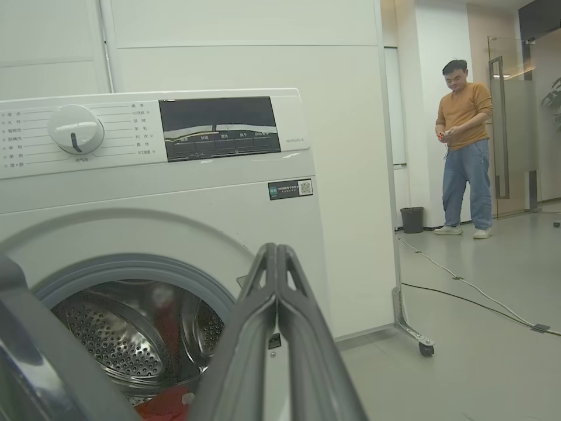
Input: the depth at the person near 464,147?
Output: 99.8 inches
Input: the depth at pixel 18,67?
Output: 25.5 inches
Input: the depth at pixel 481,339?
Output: 42.3 inches
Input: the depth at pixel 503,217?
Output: 133.6 inches
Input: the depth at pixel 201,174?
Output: 12.0 inches
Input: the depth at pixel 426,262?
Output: 83.9 inches
